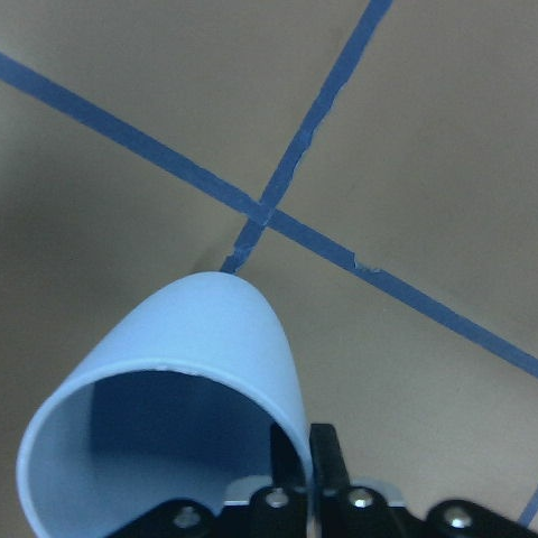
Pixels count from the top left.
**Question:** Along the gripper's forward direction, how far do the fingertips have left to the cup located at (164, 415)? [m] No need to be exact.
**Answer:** 0.05 metres

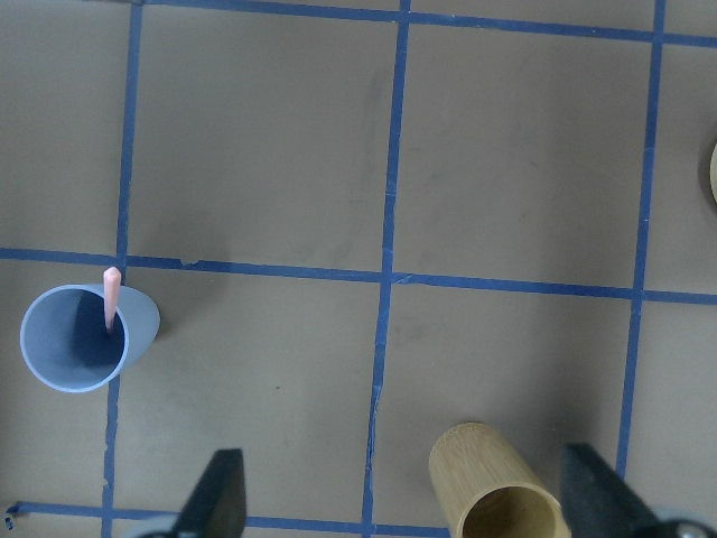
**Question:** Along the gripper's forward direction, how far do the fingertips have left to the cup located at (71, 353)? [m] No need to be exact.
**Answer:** 0.26 metres

